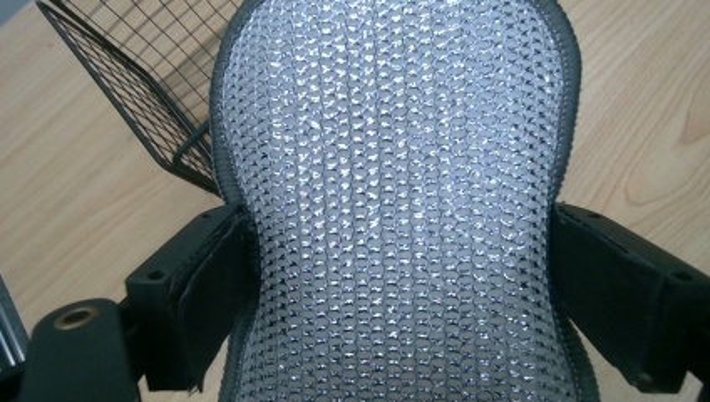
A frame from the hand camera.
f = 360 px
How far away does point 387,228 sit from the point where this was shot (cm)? About 8.3 cm.
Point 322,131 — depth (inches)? About 3.3 in.
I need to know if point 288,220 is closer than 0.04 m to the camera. Nope.
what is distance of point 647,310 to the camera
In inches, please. About 2.4 in.
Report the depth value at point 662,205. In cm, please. About 17.6 cm.
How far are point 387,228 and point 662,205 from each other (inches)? About 6.7 in.
